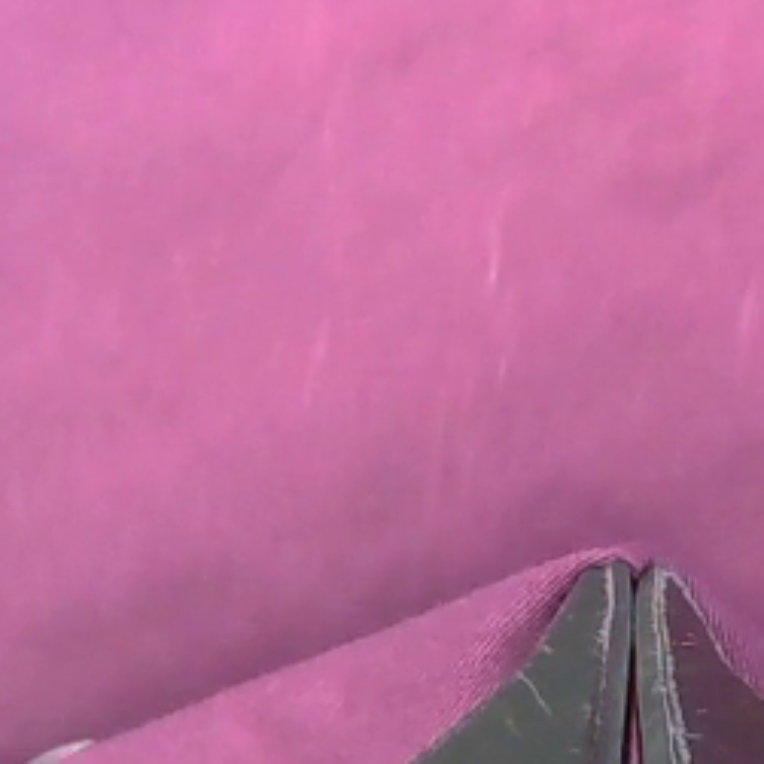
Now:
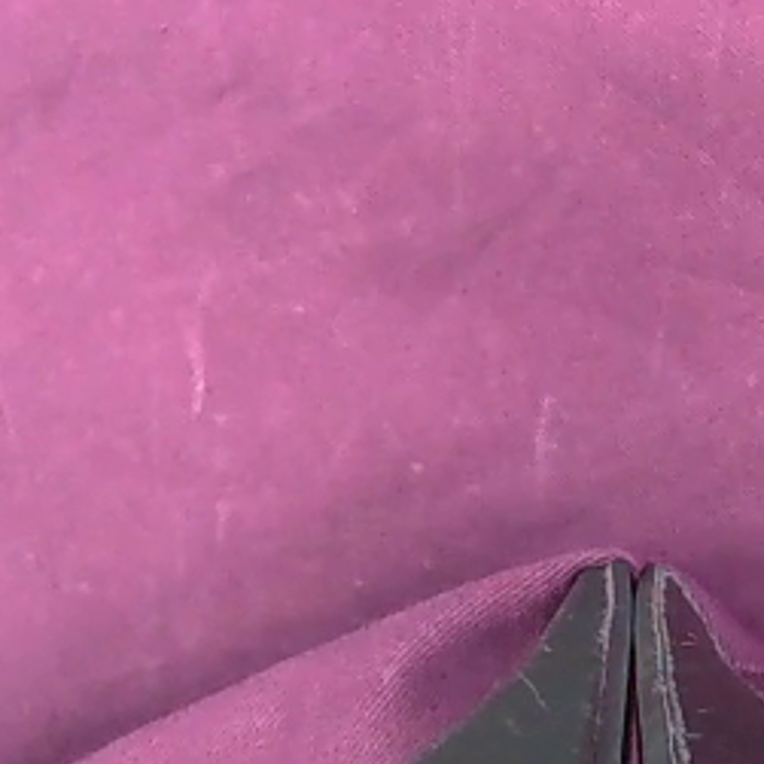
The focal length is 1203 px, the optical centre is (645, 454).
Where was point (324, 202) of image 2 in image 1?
[605, 134]
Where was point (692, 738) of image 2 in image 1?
on the gripper
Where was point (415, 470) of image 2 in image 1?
[657, 331]
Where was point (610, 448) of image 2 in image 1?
out of view
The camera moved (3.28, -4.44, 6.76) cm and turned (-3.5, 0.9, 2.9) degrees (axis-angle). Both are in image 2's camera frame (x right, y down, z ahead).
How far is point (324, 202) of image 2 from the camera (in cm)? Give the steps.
Same point in image 1: (605, 134)
Lens distortion: small
Without the rotation = (605, 134) rotated by (3.5, -0.9, -2.9) degrees = (567, 57)
Disparity in x = 567 - 324 = 243 px
Pixels from centre = 567 - 645 = -78 px
Depth = (focal length * move right - pixels from centre * move ahead) / disparity = (1203 * 3.28 - (-78) * 6.76) / 243 = (3945.84 - (-527.28)) / 243 = 4473.12 / 243 = 18.4 cm
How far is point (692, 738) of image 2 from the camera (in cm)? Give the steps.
Same point in image 1: it moves with the camera, so can't triangulate
Depth by eye: about 9.1 cm
